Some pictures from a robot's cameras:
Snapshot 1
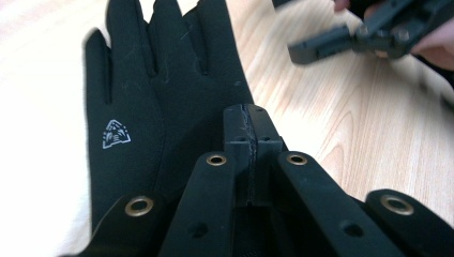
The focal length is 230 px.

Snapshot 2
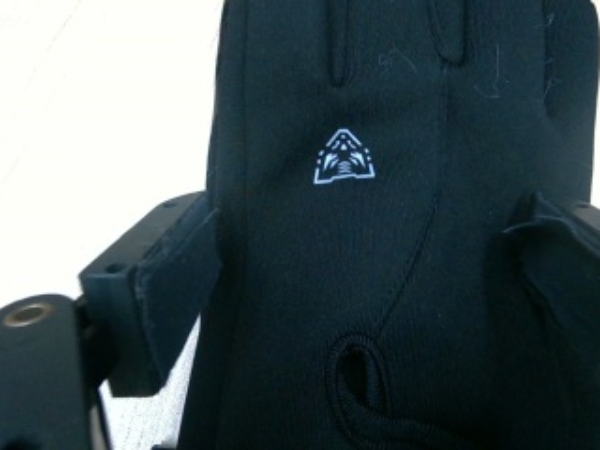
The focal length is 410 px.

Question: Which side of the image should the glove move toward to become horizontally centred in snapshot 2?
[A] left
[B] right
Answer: A

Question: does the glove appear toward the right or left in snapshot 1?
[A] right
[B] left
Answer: B

